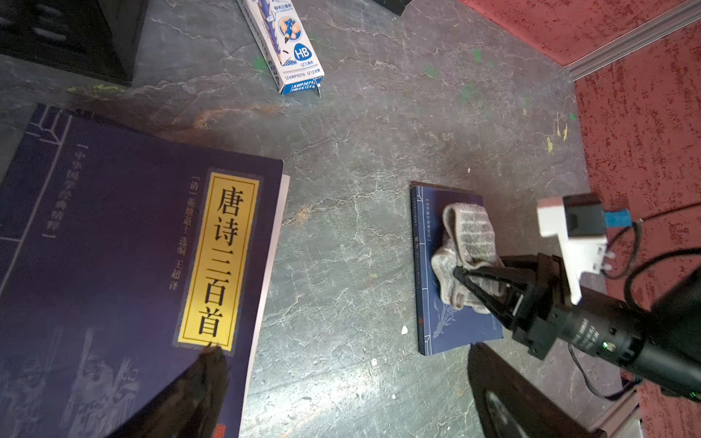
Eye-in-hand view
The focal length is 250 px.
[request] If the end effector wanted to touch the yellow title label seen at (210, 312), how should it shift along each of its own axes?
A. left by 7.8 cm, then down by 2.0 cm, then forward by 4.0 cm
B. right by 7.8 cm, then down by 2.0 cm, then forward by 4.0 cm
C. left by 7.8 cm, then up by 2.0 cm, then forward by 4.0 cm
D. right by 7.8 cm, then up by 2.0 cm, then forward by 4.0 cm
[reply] A
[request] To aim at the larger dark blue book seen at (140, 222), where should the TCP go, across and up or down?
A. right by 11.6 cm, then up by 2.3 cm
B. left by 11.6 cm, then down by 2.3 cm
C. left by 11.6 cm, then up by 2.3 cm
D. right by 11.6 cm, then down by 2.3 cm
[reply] C
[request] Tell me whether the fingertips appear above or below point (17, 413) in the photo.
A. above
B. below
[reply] A
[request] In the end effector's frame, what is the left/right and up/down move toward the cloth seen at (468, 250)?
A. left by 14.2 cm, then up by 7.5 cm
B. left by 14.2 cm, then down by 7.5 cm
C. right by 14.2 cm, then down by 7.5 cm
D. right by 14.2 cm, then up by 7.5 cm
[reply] C
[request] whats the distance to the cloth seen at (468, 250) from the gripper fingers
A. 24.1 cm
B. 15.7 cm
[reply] A
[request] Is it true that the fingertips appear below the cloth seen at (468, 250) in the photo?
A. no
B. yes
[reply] B
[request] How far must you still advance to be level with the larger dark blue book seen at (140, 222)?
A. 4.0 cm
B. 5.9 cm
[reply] B
